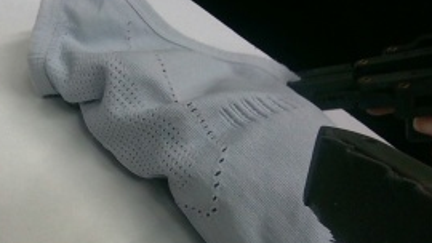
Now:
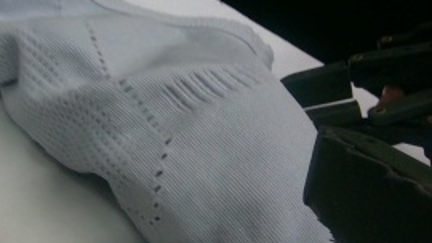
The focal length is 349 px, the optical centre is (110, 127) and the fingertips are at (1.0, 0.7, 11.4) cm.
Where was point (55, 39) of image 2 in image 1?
[135, 70]
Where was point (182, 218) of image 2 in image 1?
[236, 208]
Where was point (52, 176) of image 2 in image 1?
[116, 180]
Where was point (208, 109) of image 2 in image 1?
[256, 126]
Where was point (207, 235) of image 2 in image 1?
[256, 221]
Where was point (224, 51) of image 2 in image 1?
[265, 84]
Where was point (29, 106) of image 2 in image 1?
[111, 121]
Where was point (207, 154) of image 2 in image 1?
[255, 159]
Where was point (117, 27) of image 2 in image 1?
[181, 62]
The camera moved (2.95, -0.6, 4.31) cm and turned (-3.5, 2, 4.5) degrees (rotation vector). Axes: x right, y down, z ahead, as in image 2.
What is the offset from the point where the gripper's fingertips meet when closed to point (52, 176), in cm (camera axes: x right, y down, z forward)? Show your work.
Match in image 1: (116, 180)
Lens distortion: small
With the camera's turn undone = (116, 180) rotated by (3.5, -2, -4.5) degrees = (107, 158)
Shift in x = 107 - 52 = 55 px
Pixels from centre = 107 - 110 = -3 px
Depth = (focal length × move right - pixels from centre × move ahead) / shift = (349 × 2.95 - (-3) × 4.31) / 55 = (1029.55 - (-12.93)) / 55 = 1042.48 / 55 = 19.0 cm
Right of the camera = (x - centre x) × depth / focal length = (52 - 110) × 19.0 / 349 = -3.2 cm
Down from the camera = (y - centre y) × depth / focal length = (176 - 127) × 19.0 / 349 = 2.7 cm
From the fingertips = (right, down, depth) - fingertips = (-3.2, 2.7, 19.0) - (1.0, 0.7, 11.4) = (-4.2, 2.0, 7.6) cm
Would closing now pinch that exact spot? no
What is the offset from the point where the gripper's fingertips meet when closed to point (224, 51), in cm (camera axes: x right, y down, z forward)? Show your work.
Match in image 1: (265, 84)
Lens distortion: small
With the camera's turn undone = (265, 84) rotated by (3.5, -2, -4.5) degrees = (248, 51)
Shift in x = 248 - 224 = 24 px
Pixels from centre = 248 - 110 = 138 px
Depth = (focal length × move right - pixels from centre × move ahead) / shift = (349 × 2.95 - 138 × 4.31) / 24 = (1029.55 - 594.78) / 24 = 434.77 / 24 = 18.1 cm
Right of the camera = (x - centre x) × depth / focal length = (224 - 110) × 18.1 / 349 = 5.9 cm
Down from the camera = (y - centre y) × depth / focal length = (51 - 127) × 18.1 / 349 = -3.9 cm
From the fingertips = (right, down, depth) - fingertips = (5.9, -3.9, 18.1) - (1.0, 0.7, 11.4) = (4.9, -4.6, 6.7) cm
Would closing now pinch that exact spot? no
